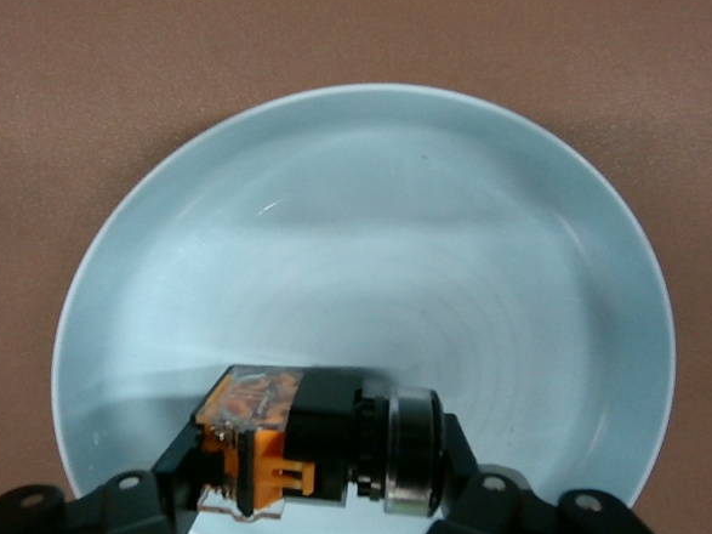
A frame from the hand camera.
Input: Judge whether the point at x=366, y=365 lies more than 100 millimeters away from the camera. Write 1 for yes and 0 for no.
Output: 1
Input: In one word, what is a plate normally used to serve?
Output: Food
Input: Now find how far the orange switch located at x=315, y=442 is from the point at x=608, y=83. No need to be exact.
Output: 138 millimeters
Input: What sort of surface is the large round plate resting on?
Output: A plain brown surface
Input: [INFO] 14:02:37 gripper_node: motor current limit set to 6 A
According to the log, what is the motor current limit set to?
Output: The motor current limit is set to 6 A.
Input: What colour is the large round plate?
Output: The plate is pale blue.
Input: From where this photo was taken, how far away is the orange switch located at x=315, y=442? No need to be exact.
Output: 120 millimeters
